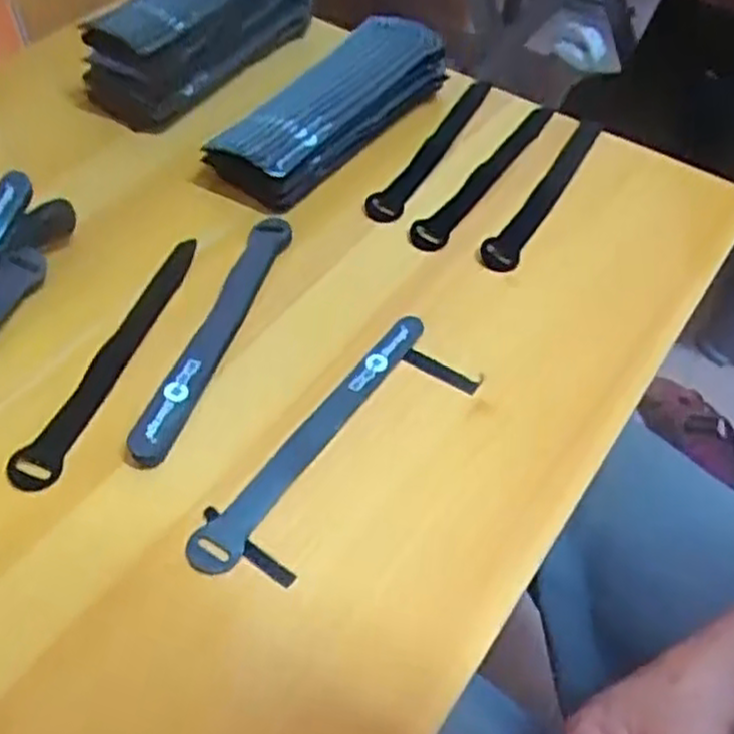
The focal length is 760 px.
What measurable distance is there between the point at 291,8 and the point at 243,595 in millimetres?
507

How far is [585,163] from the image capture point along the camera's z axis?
0.571m

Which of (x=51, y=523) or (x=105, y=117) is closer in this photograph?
(x=51, y=523)

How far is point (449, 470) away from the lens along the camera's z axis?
0.419 meters

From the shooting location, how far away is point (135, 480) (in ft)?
1.345

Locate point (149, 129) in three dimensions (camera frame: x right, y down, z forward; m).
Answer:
(-0.173, -0.189, 0.609)

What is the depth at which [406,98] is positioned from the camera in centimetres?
61.3

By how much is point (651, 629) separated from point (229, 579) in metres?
0.333

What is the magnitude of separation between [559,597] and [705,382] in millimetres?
721

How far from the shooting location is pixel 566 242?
1.719ft

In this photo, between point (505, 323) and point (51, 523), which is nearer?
point (51, 523)

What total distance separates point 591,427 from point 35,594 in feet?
1.022

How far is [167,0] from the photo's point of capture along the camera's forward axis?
0.684 m

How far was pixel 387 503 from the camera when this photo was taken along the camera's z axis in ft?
1.323

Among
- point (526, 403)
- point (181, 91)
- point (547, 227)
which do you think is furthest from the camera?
point (181, 91)

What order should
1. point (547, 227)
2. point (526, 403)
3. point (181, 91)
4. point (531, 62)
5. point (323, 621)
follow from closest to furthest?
point (323, 621) < point (526, 403) < point (547, 227) < point (181, 91) < point (531, 62)

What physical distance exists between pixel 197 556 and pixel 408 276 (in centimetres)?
22.1

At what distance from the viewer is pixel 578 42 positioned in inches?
61.87

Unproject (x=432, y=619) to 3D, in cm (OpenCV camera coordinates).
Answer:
(3.1, 12.2, 36.4)

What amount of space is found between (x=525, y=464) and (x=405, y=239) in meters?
0.181

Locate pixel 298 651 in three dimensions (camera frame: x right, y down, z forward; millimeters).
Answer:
(-32, 135, 358)

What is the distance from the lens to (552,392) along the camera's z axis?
451 mm

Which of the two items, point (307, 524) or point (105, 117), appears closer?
point (307, 524)
